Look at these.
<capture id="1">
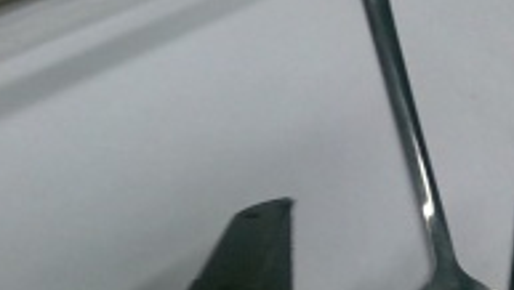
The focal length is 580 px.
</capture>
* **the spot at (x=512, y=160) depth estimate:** 15.5 cm
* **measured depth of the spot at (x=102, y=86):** 16.2 cm
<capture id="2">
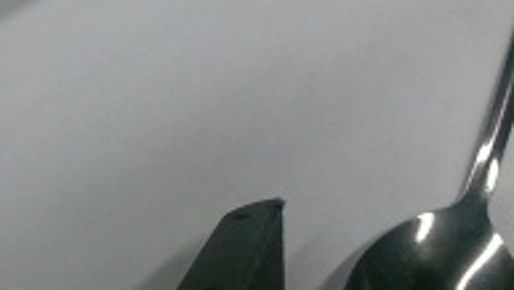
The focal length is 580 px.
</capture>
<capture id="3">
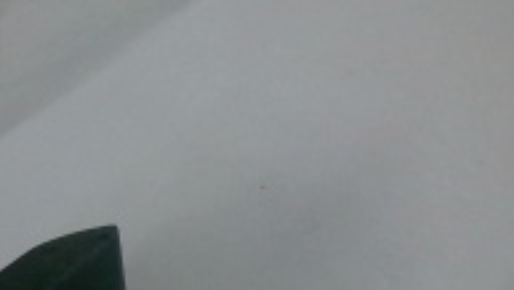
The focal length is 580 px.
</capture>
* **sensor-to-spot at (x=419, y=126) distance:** 17.0 cm
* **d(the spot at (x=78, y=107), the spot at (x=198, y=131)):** 3.5 cm
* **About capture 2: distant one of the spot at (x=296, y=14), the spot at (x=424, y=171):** the spot at (x=296, y=14)
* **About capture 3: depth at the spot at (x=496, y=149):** 16.3 cm
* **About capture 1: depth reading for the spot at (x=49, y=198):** 14.2 cm
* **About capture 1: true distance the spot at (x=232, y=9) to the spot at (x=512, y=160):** 9.4 cm
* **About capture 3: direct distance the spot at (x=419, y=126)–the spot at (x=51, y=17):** 12.1 cm
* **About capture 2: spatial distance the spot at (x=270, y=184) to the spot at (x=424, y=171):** 3.4 cm
